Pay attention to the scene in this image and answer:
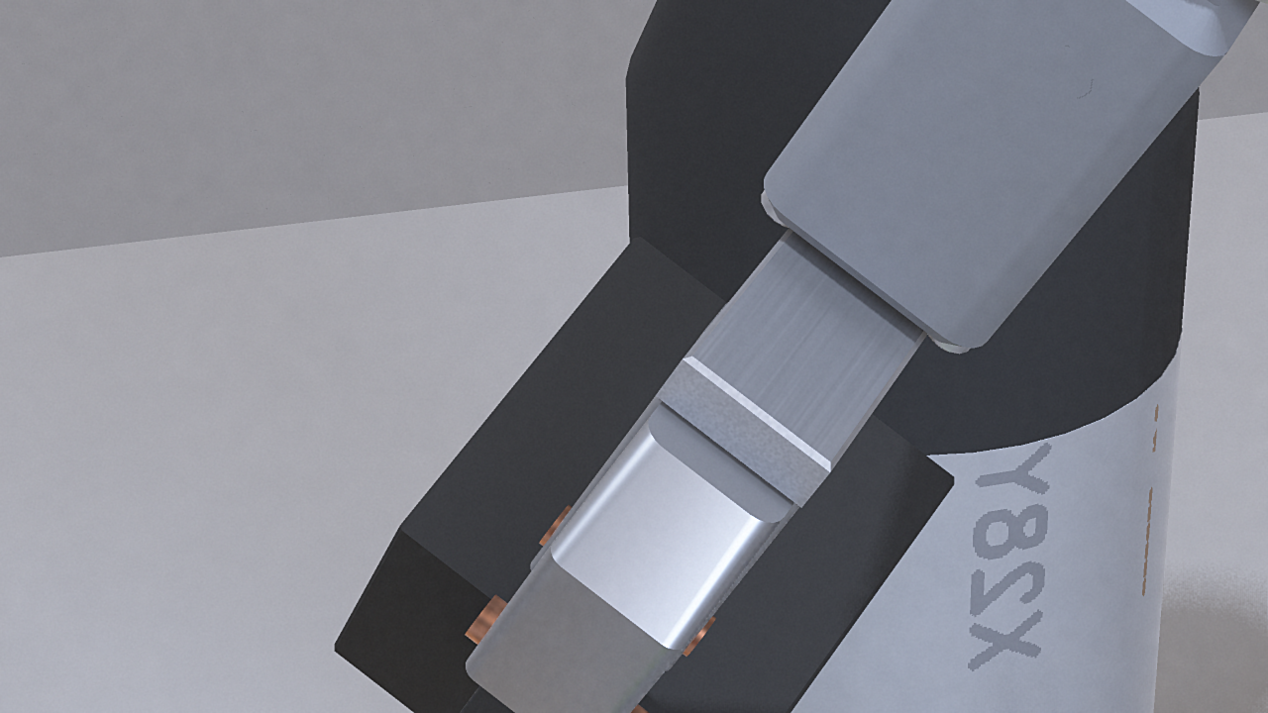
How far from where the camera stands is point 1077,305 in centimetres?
41.3

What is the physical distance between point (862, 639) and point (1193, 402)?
0.299m

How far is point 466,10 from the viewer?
3107 millimetres

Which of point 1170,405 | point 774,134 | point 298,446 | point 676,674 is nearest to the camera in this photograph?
point 676,674

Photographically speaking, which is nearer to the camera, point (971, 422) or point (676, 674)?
point (676, 674)

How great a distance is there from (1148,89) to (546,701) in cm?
7.4

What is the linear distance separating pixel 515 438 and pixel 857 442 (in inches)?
1.41

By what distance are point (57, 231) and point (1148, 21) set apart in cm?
253.1

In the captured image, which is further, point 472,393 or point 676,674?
point 472,393

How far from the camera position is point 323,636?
0.646m

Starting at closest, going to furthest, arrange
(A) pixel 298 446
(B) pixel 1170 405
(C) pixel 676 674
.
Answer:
(C) pixel 676 674, (B) pixel 1170 405, (A) pixel 298 446

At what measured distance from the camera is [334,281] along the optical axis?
30.40 inches

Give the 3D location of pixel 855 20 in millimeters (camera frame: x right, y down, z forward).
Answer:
(27, -41, 399)

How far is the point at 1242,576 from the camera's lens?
658 millimetres

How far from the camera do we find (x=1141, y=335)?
0.425 meters

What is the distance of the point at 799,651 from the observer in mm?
323

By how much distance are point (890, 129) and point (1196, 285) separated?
1.638 feet

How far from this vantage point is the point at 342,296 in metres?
0.766

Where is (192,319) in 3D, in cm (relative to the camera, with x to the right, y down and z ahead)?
(-10.3, -0.9, 75.8)

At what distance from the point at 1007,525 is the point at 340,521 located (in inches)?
11.00

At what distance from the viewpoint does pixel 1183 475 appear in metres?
0.691

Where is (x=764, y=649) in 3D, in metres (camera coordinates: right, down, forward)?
(0.013, 0.029, 0.322)

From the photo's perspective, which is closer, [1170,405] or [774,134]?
[774,134]
